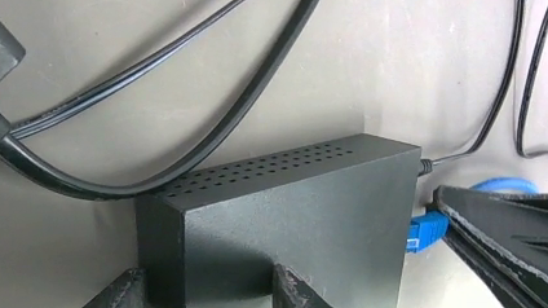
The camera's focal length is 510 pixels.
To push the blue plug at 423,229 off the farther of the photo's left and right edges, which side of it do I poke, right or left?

right

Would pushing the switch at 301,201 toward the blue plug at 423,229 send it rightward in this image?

yes

